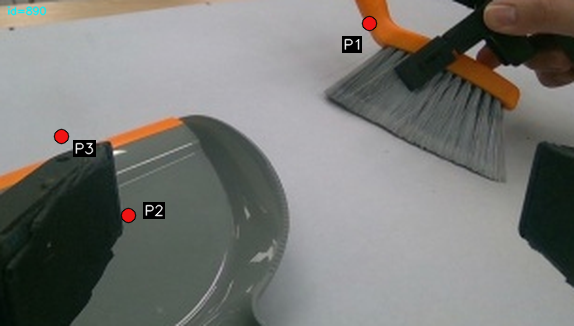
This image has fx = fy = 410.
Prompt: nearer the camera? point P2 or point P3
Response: point P2

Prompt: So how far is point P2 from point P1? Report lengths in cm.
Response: 22.6 cm

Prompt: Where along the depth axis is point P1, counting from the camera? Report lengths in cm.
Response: 31.5 cm

